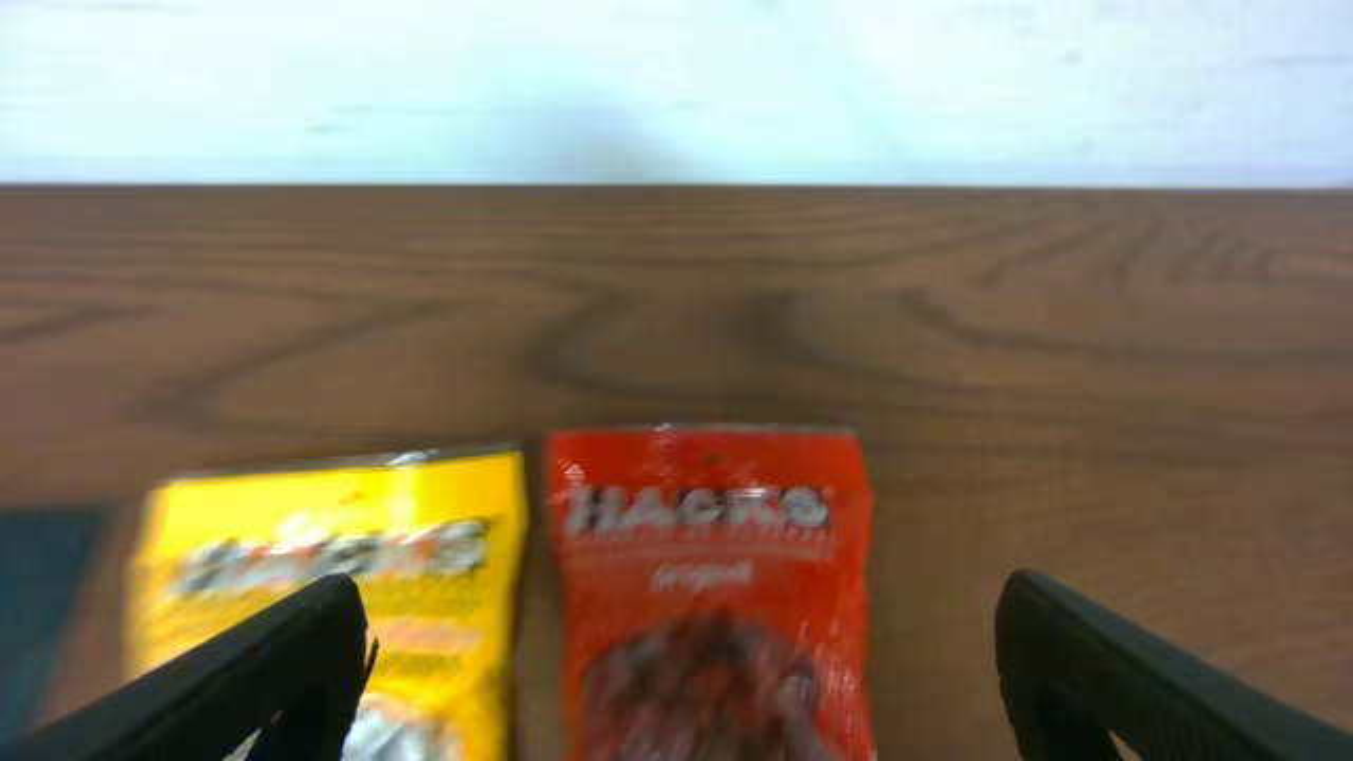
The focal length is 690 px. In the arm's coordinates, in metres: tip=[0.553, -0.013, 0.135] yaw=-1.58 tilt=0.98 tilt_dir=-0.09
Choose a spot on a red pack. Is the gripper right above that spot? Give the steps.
Red pack: at (707, 516)
Spot straight below the gripper: (622, 715)
Gap right in the image ≈ 0.025 m
Gap up in the image ≈ 0.060 m
Image right, in the arm's axes = (cos(yaw), sin(yaw)) = (cos(-1.58), sin(-1.58)) = (-0.009, -1.000)
Image up, in the arm's axes = (-sin(yaw), cos(yaw)) = (1.000, -0.009)
Move = gap right * image right + gap up * image up = 0.025 * (-0.009, -1.000) + 0.060 * (1.000, -0.009) = (0.060, -0.026) m
New position = tip + move = (0.553, -0.013) + (0.060, -0.026) = (0.613, -0.039) m
Length of the move = sqrt(0.060^2 + (-0.026)^2) = 0.065 m
Lined up (within 0.02 m)? 0.065 >= 0.02, so no
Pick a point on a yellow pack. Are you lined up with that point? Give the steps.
Yellow pack: at (406, 518)
Spot straight below the gripper: (622, 715)
Gap right in the image ≈ -0.072 m
Gap up in the image ≈ 0.054 m
Image right, in the arm's axes = (cos(yaw), sin(yaw)) = (cos(-1.58), sin(-1.58)) = (-0.009, -1.000)
Image up, in the arm's axes = (-sin(yaw), cos(yaw)) = (1.000, -0.009)
Move = gap right * image right + gap up * image up = -0.072 * (-0.009, -1.000) + 0.054 * (1.000, -0.009) = (0.055, 0.072) m
New position = tip + move = (0.553, -0.013) + (0.055, 0.072) = (0.608, 0.059) m
Length of the move = sqrt(0.055^2 + 0.072^2) = 0.091 m
Lined up (within 0.02 m)? 0.091 >= 0.02, so no
